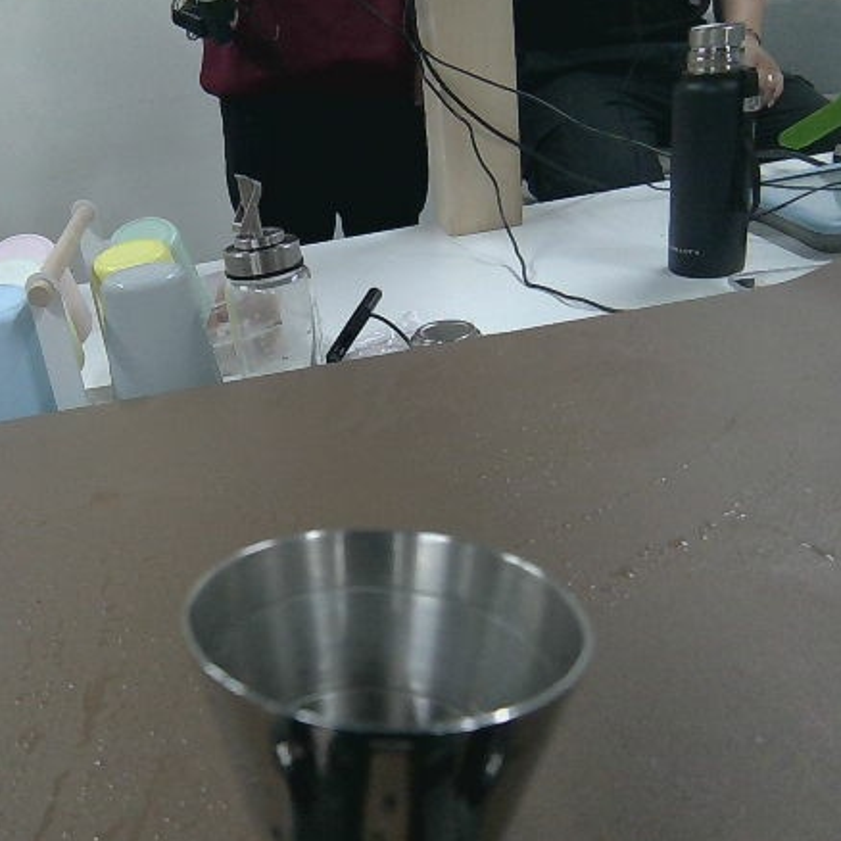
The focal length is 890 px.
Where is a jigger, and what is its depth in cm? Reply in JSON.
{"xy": [392, 671], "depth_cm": 22.0}
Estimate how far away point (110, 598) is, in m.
0.355
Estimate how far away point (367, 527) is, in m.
0.373
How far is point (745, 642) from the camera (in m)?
0.281
